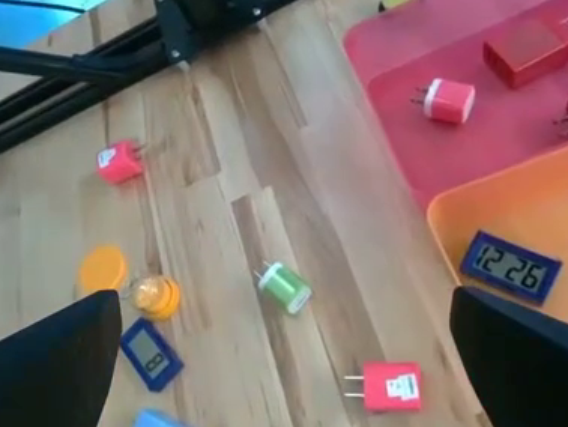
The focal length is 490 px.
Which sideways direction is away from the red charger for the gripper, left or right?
left
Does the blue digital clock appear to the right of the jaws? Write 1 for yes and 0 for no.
1
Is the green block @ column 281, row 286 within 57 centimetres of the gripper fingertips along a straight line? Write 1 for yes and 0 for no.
1
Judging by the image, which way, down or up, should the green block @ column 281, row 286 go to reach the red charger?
down
